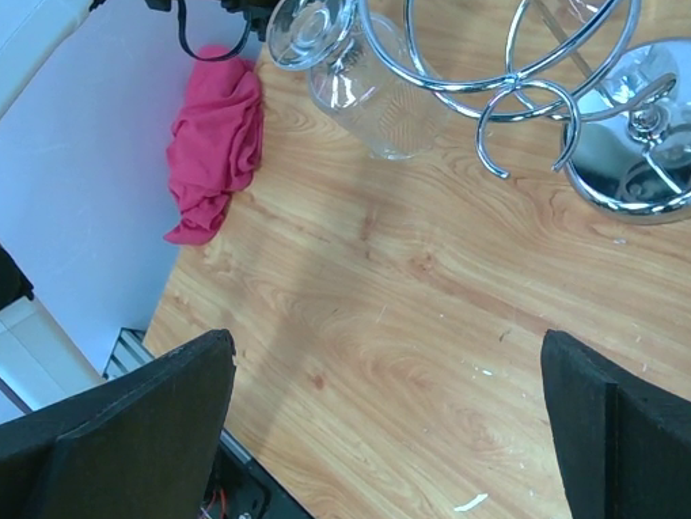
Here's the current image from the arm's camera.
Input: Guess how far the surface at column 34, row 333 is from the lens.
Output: 48.1 centimetres
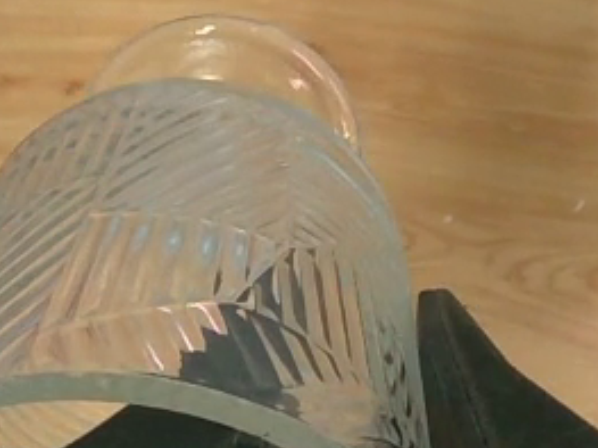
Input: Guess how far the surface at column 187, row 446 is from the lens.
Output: 8.3 centimetres
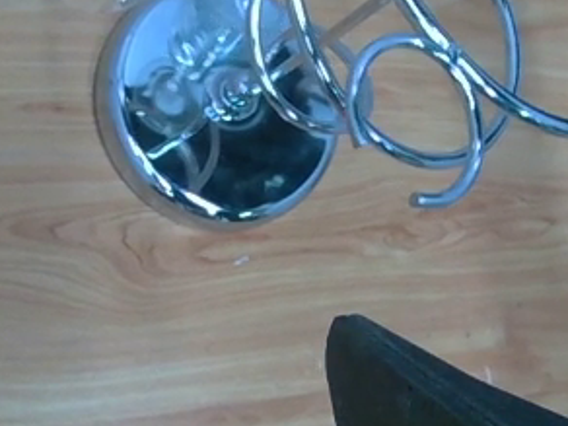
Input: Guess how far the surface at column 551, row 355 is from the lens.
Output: 58.5 centimetres
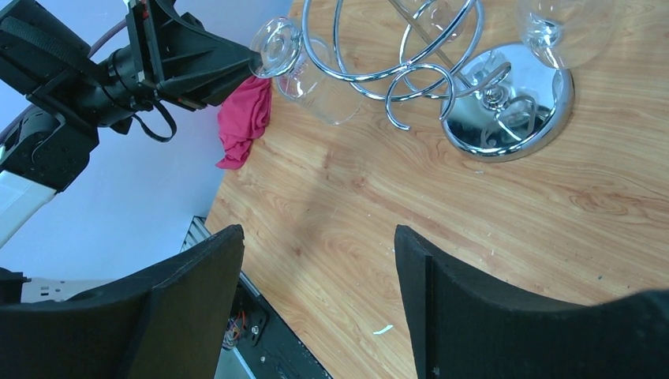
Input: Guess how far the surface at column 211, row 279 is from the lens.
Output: 10.7 centimetres
